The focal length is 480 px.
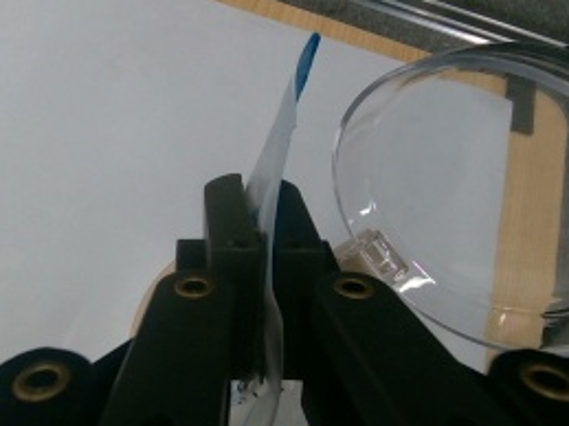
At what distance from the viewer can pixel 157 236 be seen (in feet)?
0.812

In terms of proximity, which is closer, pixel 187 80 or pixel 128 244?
pixel 128 244

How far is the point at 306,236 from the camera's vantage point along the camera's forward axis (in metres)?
0.094

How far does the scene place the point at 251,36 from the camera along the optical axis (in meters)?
0.299

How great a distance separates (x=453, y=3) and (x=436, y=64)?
1.311 meters

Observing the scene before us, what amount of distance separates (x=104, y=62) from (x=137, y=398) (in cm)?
25.8

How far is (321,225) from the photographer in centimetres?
27.5

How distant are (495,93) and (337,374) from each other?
0.311 m

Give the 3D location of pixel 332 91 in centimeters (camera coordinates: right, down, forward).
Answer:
(2.8, -7.5, 30.3)

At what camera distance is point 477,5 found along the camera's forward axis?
4.176 ft

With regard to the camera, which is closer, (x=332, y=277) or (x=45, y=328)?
(x=332, y=277)

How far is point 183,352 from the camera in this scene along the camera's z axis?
6.3 centimetres

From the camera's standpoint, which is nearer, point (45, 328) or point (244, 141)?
point (45, 328)

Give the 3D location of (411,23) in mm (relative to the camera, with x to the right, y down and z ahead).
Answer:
(291, -444, 1179)

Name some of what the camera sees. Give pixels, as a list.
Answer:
- clear plastic bowl (508, 194)

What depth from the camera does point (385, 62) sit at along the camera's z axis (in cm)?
32.2

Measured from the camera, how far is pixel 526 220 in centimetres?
31.9

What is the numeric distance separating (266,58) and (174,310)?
25.2 cm
